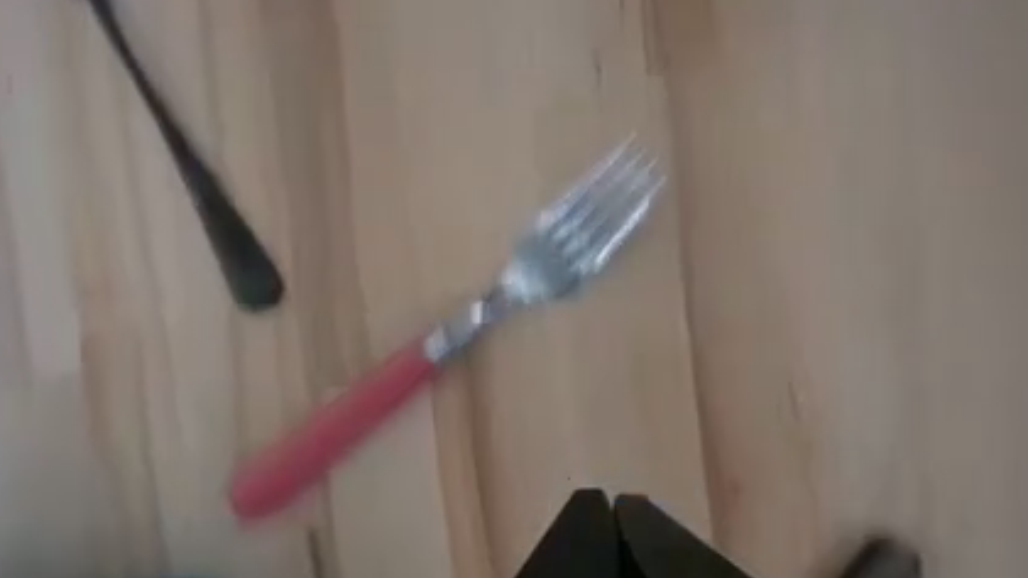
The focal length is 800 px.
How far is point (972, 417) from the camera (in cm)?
25.8
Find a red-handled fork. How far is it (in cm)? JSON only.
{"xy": [581, 231], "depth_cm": 27.4}
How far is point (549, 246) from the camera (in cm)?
27.6
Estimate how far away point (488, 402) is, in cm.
28.1
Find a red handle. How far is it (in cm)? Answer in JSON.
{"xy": [275, 476], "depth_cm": 29.3}
